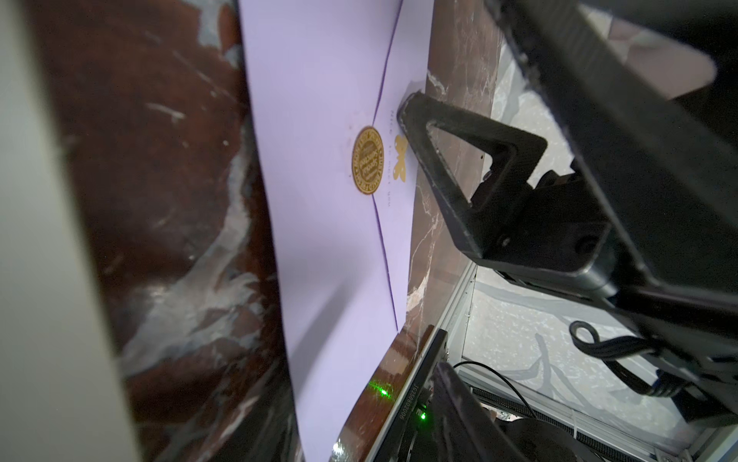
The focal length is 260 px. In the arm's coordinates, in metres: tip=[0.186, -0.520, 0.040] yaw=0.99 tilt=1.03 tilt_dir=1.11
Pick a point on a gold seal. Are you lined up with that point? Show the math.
Gold seal: at (367, 161)
Spot straight below the gripper: (317, 348)
Error right in the image ≈ 0.036 m
Error up in the image ≈ 0.067 m
Image right, in the arm's axes = (cos(yaw), sin(yaw)) = (cos(0.99), sin(0.99)) = (0.549, 0.836)
Image up, in the arm's axes = (-sin(yaw), cos(yaw)) = (-0.836, 0.549)
Move = error right × image right + error up × image up = 0.036 × (0.549, 0.836) + 0.067 × (-0.836, 0.549) = (-0.036, 0.067) m
Target = tip + move = (0.186, -0.520) + (-0.036, 0.067) = (0.150, -0.453) m
Length of the move = √((-0.036)² + 0.067²) = 0.076 m
Lined up (within 0.02 m)? 0.076 ≥ 0.02, so no
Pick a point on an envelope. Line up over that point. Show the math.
Envelope: at (336, 56)
Spot straight below the gripper: (317, 348)
Error right in the image ≈ 0.017 m
Error up in the image ≈ 0.101 m
Image right, in the arm's axes = (cos(yaw), sin(yaw)) = (cos(0.99), sin(0.99)) = (0.549, 0.836)
Image up, in the arm's axes = (-sin(yaw), cos(yaw)) = (-0.836, 0.549)
Move = error right × image right + error up × image up = 0.017 × (0.549, 0.836) + 0.101 × (-0.836, 0.549) = (-0.075, 0.070) m
Target = tip + move = (0.186, -0.520) + (-0.075, 0.070) = (0.111, -0.450) m
Length of the move = √((-0.075)² + 0.070²) = 0.103 m
Lined up already (within 0.02 m)? 0.103 ≥ 0.02, so no
